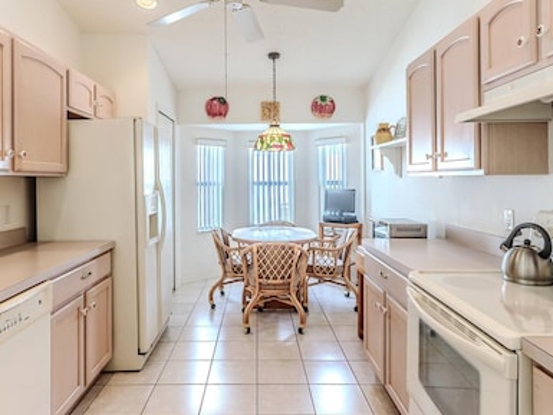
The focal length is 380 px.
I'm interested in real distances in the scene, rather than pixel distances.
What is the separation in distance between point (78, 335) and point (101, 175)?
1.07m

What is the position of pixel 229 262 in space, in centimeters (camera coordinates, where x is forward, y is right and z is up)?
(416, -47, -56)

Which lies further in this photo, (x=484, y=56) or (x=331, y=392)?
(x=331, y=392)

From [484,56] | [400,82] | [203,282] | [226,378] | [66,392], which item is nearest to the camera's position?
[484,56]

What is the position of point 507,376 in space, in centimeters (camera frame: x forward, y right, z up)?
(102, 63, -46)

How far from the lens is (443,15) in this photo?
2580 millimetres

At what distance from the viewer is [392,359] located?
7.04 ft

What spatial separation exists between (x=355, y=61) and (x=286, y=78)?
92 cm

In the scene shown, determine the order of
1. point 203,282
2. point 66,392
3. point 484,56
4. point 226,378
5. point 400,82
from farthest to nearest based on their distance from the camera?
point 203,282, point 400,82, point 226,378, point 66,392, point 484,56

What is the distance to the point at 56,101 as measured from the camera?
2.64 m

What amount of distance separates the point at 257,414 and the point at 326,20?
3138 mm

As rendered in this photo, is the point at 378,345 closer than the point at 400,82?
Yes

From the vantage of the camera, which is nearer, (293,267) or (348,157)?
(293,267)

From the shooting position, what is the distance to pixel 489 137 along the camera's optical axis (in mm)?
1681

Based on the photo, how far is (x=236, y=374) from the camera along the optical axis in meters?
2.80

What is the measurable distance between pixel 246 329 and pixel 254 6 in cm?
281

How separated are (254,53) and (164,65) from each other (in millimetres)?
1012

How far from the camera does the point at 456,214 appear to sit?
2.55m

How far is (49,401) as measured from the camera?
2.00 m

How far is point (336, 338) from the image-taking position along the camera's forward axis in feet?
11.0

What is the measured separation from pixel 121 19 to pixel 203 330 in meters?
2.83

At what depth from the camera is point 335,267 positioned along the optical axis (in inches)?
164

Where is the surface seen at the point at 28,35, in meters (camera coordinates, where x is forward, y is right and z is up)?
(2.78, -1.72, 1.22)
